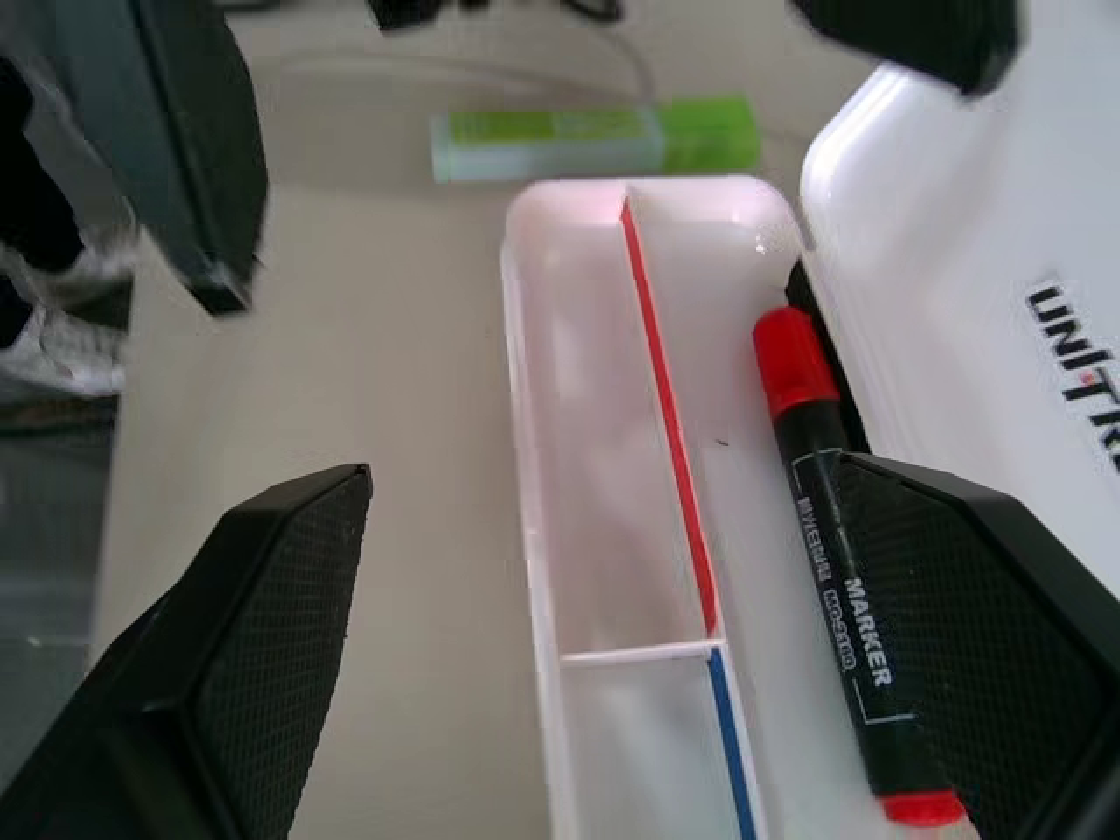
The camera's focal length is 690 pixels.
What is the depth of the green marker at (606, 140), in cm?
23.6
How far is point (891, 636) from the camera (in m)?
0.086
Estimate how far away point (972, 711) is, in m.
0.070
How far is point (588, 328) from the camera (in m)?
0.203
